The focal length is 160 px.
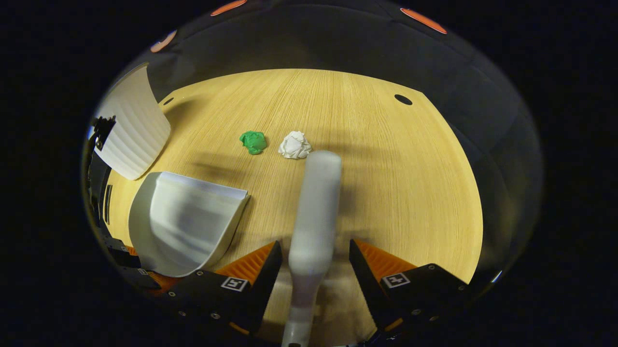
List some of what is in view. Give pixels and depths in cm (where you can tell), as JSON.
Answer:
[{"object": "green paper ball", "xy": [254, 141]}, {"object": "white paper ball", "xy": [295, 144]}, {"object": "wooden desktop", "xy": [386, 159], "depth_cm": 19.0}]

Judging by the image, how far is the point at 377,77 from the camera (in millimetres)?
310

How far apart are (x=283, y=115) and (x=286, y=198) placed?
145 mm

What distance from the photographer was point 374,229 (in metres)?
0.16

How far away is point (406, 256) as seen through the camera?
142mm

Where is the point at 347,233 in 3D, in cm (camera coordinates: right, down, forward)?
(4.4, 5.3, 15.5)

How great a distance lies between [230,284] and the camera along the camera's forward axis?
0.07 meters

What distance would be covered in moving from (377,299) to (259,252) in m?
0.10

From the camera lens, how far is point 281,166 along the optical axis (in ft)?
0.60

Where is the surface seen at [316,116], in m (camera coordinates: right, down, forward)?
(0.016, -0.121, 0.215)

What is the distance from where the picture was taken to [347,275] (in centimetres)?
13.7

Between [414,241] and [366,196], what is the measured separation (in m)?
0.09

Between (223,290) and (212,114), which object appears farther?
(212,114)

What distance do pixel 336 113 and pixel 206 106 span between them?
0.26 m

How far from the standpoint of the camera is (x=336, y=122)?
0.21 m

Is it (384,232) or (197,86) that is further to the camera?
(197,86)

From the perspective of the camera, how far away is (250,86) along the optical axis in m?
0.26

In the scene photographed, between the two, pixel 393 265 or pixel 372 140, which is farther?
pixel 372 140
